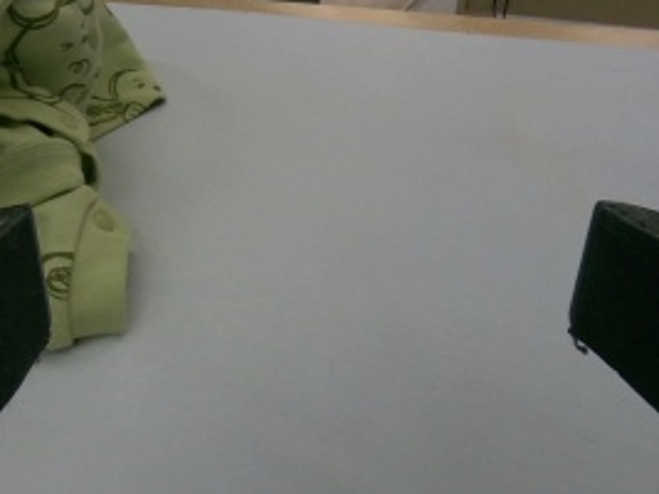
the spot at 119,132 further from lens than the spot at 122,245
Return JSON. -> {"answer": true}
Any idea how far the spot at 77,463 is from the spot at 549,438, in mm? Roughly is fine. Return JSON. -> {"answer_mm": 143}
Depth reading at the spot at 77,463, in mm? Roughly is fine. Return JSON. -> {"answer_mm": 158}
